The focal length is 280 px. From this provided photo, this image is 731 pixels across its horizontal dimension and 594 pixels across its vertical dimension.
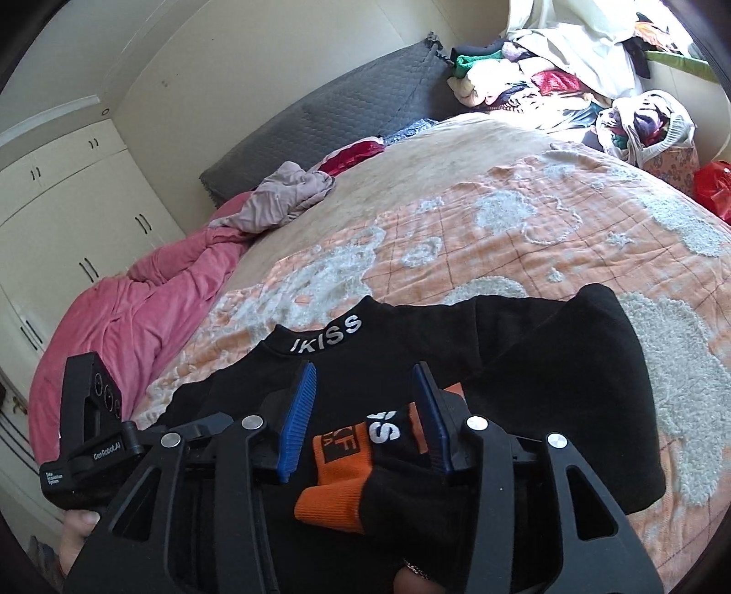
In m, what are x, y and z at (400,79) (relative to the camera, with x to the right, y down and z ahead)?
(0.250, -1.465, 1.435)

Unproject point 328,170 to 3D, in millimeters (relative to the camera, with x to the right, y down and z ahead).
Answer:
(-203, -756, 1517)

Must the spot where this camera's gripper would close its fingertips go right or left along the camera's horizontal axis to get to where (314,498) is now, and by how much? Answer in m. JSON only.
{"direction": "left", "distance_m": 0.033}

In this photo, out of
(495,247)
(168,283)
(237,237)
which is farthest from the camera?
(237,237)

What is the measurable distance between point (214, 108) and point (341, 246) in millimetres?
2349

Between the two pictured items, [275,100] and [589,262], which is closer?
[589,262]

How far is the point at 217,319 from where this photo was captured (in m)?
0.56

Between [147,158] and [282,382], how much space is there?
3.22 meters

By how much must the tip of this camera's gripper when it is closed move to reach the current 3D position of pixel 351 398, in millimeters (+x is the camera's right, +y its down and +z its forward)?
(-12, 48, 101)

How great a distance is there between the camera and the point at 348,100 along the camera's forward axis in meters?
1.57

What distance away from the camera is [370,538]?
0.419ft

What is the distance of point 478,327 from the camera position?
8.52 inches

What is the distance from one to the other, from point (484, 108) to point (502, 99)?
172mm

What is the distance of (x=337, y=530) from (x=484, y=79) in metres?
1.70

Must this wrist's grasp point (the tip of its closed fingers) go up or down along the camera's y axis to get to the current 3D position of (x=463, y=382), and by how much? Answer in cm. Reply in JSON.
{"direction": "down", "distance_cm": 2.2}

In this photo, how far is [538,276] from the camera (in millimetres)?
229

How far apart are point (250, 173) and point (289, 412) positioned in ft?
7.51

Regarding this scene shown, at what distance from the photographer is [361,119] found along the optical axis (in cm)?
162.6

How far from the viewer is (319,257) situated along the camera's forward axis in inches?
21.53

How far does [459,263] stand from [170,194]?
3069mm

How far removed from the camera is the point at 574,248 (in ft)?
0.74

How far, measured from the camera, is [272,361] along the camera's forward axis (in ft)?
1.07

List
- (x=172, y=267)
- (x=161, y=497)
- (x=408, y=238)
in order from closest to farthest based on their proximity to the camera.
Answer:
(x=161, y=497) → (x=408, y=238) → (x=172, y=267)

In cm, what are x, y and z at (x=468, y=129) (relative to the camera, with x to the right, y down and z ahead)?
(42.4, -68.7, 92.5)

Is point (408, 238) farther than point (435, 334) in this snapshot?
Yes

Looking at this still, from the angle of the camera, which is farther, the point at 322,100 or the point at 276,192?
the point at 322,100

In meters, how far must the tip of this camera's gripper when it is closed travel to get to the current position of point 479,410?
0.09
